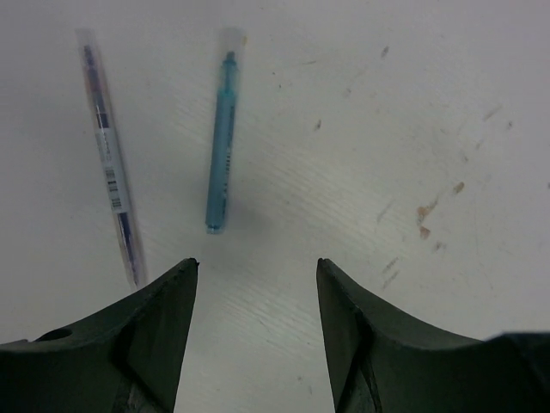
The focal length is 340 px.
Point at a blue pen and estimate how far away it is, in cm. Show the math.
Pixel: (216, 206)
Endpoints: (213, 233), (234, 29)
Size in pixels = √((234 − 213)² + (233 − 29)²) = 205 px
Physical size ≈ 12.1 cm
Distance = focal length × physical size ÷ size in pixels = 340 × 12.1 ÷ 205 = 20.1 cm
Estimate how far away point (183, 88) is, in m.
0.19
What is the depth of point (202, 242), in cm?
20.7
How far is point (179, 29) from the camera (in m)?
0.19
